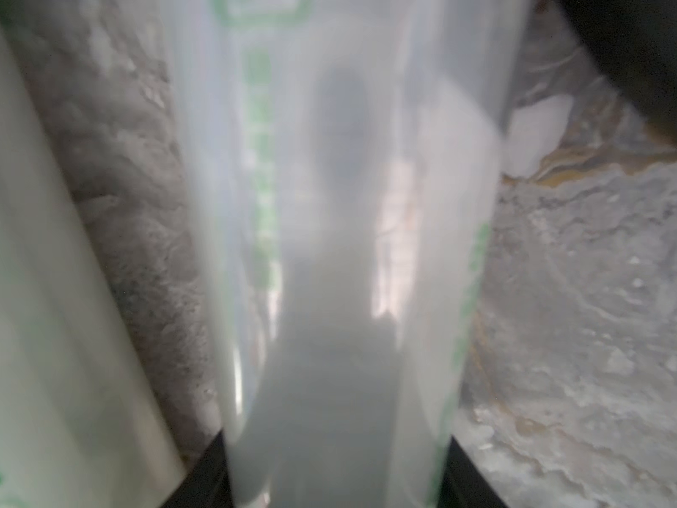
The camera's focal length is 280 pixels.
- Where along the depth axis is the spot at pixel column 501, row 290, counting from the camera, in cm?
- It's roughly 8.1 cm from the lens.
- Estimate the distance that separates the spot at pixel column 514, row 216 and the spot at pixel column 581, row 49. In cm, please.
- About 3.5 cm, straight-line.
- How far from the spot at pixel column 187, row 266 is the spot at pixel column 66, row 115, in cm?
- Estimated: 4.3 cm.
